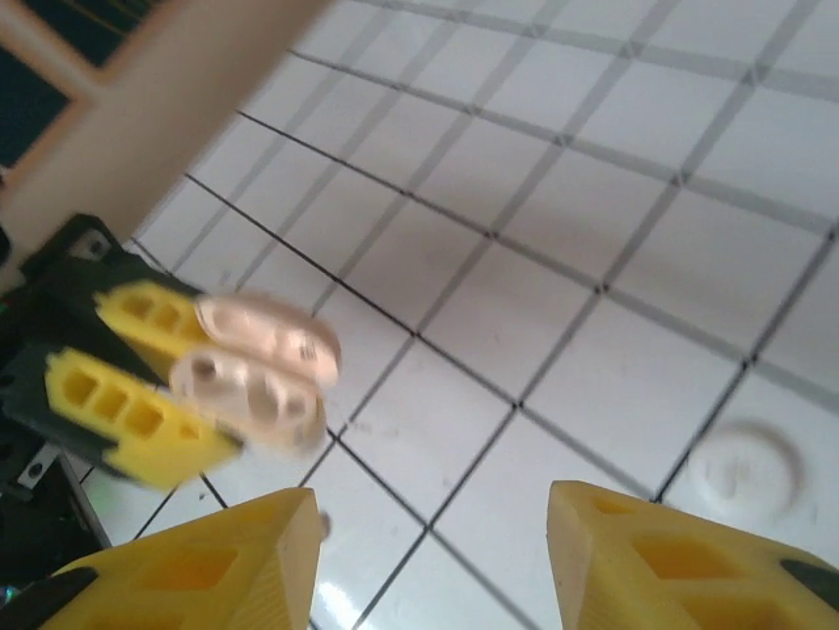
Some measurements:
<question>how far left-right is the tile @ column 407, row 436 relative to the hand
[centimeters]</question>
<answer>Just about 1.2 cm left.</answer>
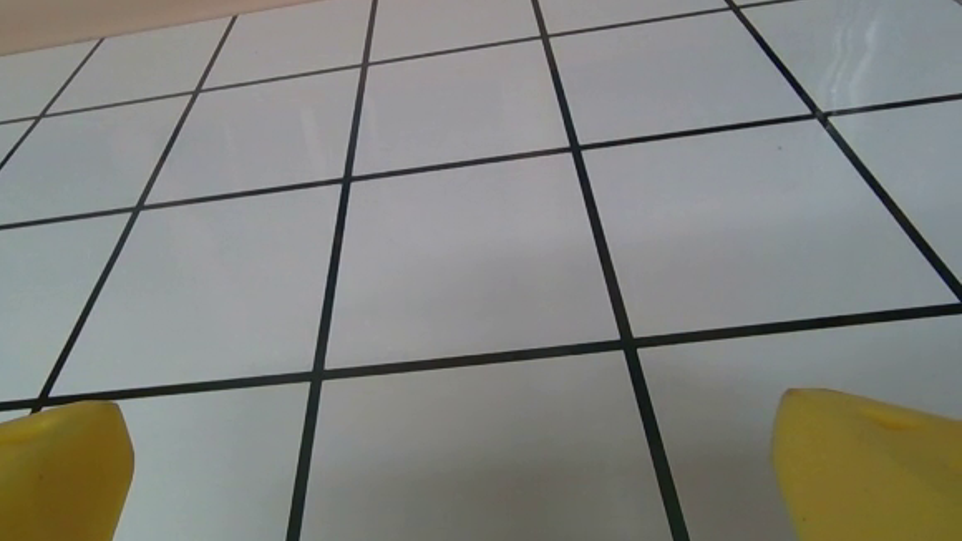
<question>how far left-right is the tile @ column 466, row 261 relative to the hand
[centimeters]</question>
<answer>Just about 1.1 cm right.</answer>
